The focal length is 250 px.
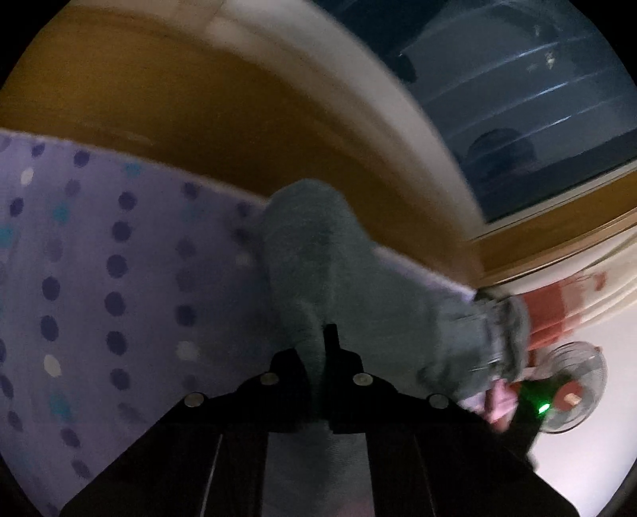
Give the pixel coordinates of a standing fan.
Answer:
[573, 390]

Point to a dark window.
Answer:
(537, 80)

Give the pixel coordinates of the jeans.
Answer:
(339,278)

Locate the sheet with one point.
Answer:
(99,278)

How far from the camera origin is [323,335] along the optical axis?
4.47 inches
